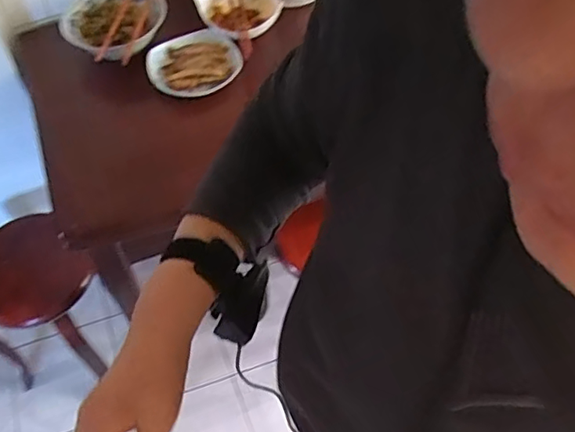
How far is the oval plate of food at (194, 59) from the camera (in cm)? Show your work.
Endpoints: (145, 63), (244, 63)
True size ~ 18.6 cm
Size in pixels = 244 - 145 = 99 px
Focal length ~ 540 px
Distance = focal length * true size / size in pixels = 540 * 18.6 / 99 = 101.5 cm
